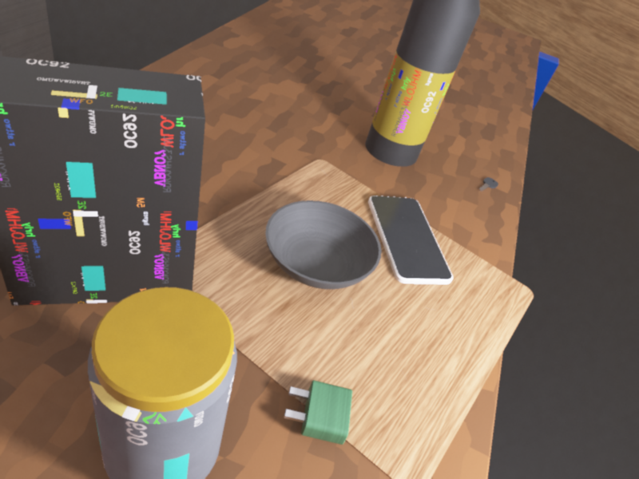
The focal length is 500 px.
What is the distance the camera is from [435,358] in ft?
1.71

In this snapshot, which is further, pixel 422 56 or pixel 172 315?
pixel 422 56

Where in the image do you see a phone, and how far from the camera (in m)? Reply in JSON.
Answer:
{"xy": [409, 241], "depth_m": 0.636}

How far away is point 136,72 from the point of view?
0.39 m

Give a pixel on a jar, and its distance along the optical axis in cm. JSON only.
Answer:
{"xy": [161, 384], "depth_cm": 27.9}

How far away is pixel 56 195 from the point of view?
0.38m

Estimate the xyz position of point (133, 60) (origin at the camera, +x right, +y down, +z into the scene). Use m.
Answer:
(-0.901, -0.870, 2.427)

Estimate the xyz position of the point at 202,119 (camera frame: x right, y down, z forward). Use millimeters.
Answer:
(-85, -88, 364)

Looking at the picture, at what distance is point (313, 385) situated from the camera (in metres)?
0.44

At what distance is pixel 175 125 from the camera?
363 millimetres

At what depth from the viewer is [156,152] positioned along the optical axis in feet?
1.23

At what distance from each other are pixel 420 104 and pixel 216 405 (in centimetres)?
53.4

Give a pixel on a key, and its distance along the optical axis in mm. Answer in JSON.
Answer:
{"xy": [489, 184], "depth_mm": 791}

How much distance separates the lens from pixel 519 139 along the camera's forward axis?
3.075 ft

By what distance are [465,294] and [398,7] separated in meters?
1.01

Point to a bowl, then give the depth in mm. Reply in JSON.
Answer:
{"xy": [323, 244], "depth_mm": 602}

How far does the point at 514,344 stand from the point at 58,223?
1549mm

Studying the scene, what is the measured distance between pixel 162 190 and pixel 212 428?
0.617 feet

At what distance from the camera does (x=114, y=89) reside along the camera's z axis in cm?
36.5

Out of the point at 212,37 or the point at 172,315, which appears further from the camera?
the point at 212,37

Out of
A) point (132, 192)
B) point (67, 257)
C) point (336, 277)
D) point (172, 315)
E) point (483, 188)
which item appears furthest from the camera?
point (483, 188)
